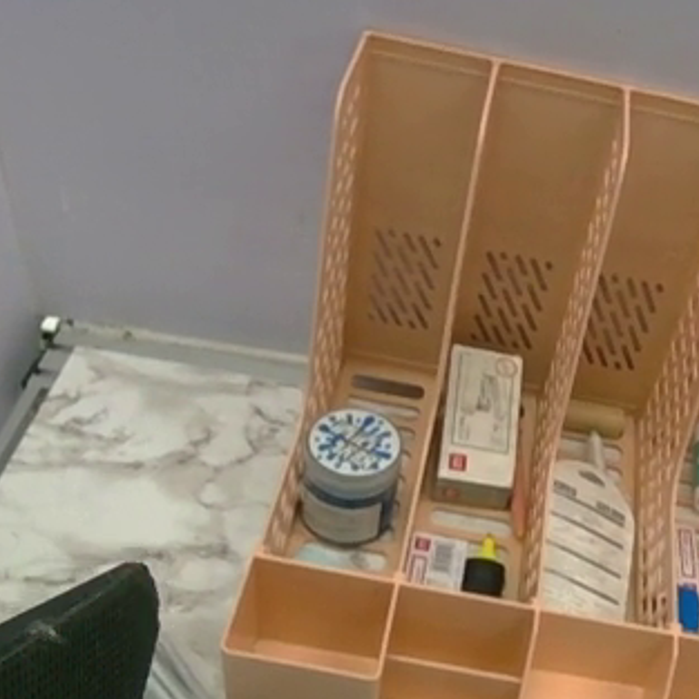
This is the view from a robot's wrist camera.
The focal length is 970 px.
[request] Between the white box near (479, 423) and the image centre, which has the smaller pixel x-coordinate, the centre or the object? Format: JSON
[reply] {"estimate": "the centre"}
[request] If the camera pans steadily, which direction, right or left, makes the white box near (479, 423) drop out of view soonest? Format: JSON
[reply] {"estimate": "left"}
